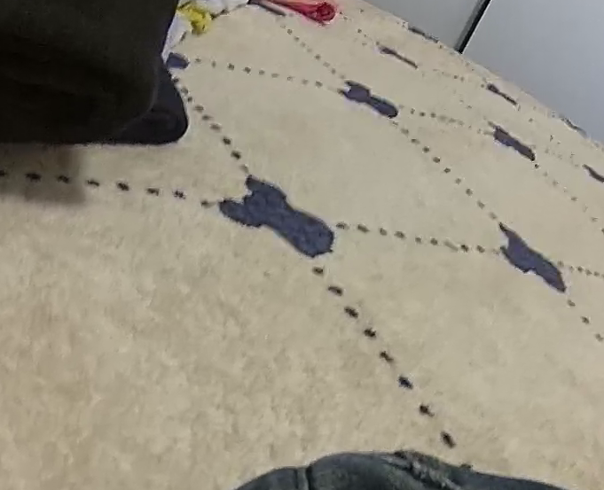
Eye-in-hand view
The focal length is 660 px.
Prompt: So which is further, the surface at (404, 261) or the surface at (176, 440)?
Response: the surface at (404, 261)

Prompt: Work out how far the beige blanket at pixel (47, 333) is from the camera's viewpoint. I need it in cm.
Response: 19.8 cm

Prompt: For this image, determine the depth of the surface at (207, 135). I need it in cm.
Response: 38.8 cm

Prompt: Between the surface at (296, 392) and the surface at (472, 107), what's closest to the camera?
Response: the surface at (296, 392)

Prompt: In this image, which is closer: the surface at (526, 369) or the surface at (469, 459)?
Response: the surface at (469, 459)

